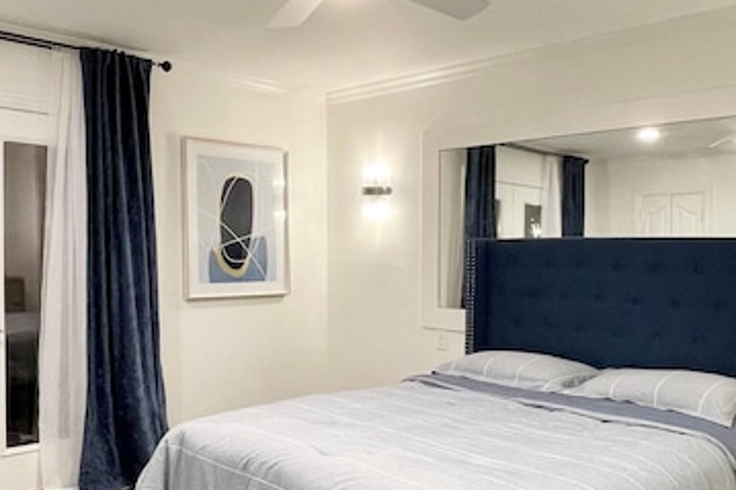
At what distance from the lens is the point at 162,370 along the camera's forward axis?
4.54 m

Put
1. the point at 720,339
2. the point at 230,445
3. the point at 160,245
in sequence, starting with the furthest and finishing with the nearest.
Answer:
the point at 160,245, the point at 720,339, the point at 230,445

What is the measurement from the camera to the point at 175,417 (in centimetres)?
466

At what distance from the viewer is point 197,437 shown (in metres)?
2.79

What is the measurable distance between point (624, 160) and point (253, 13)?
2.07m

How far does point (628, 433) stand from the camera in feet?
9.26

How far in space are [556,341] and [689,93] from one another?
1.45 m

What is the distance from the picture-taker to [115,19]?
3797 millimetres

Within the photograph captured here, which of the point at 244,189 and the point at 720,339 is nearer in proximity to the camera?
the point at 720,339

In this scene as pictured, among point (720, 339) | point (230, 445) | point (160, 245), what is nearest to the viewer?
point (230, 445)

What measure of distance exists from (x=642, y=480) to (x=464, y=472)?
55cm

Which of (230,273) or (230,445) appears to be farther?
(230,273)

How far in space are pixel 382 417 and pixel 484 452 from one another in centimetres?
61

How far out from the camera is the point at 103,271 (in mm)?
4121

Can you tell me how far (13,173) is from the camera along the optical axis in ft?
13.1

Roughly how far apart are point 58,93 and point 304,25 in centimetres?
144

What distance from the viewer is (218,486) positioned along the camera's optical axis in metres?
2.62

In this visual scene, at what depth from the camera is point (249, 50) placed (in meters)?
4.34

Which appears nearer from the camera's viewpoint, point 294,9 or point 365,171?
point 294,9

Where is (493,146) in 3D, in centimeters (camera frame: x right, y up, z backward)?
(74, 58, -453)

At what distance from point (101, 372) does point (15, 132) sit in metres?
1.40

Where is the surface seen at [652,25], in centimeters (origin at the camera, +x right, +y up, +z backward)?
(142, 109, -385)

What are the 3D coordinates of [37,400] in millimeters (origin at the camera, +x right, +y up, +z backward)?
(-1851, -873, -4025)
